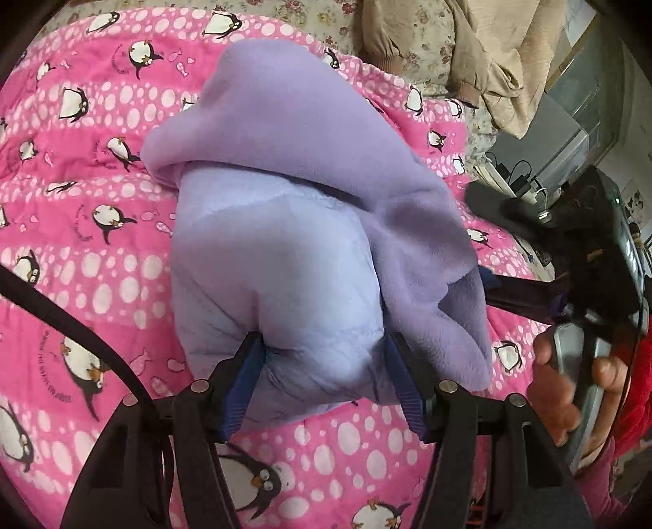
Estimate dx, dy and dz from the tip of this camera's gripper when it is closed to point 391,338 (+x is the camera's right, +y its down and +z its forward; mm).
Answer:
(30, -5, -24)

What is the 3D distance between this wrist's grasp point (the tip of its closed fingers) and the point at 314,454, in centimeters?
8.3

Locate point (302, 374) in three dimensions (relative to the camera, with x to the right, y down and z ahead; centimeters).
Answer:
(-1.0, 4.5, 10.4)

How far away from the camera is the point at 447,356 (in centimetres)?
11.0

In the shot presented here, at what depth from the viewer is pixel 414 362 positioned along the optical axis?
8.8cm

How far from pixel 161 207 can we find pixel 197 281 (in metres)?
0.149

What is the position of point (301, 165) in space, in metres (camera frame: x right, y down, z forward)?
(-0.013, -0.056, 0.124)

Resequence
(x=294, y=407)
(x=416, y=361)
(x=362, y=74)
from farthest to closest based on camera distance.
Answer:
(x=362, y=74) > (x=294, y=407) > (x=416, y=361)

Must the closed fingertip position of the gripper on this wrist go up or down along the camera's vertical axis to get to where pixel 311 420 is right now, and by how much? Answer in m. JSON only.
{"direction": "down", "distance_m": 0.062}

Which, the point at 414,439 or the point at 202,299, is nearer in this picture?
the point at 202,299

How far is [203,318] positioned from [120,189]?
8.33 inches

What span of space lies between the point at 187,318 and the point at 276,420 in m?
0.072

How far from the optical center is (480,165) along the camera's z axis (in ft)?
1.956

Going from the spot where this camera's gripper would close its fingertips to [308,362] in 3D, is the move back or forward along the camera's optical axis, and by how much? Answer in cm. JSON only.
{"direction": "back", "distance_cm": 2.8}

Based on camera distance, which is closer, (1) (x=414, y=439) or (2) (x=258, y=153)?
(2) (x=258, y=153)

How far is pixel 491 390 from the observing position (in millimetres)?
243

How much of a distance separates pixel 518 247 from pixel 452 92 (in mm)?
375

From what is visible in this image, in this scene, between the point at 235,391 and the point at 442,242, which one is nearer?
the point at 235,391

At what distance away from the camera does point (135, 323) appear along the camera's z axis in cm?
13.1

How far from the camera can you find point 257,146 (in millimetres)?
118

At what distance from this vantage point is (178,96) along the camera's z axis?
0.669 ft

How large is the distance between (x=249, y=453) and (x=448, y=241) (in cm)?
16.9

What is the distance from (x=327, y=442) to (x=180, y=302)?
0.126 m

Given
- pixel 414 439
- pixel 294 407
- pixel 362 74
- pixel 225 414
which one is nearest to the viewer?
pixel 225 414

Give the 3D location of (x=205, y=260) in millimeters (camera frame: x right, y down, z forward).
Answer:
(-58, -6, 110)

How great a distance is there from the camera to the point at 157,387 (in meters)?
0.115

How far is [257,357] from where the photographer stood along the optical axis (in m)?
0.102
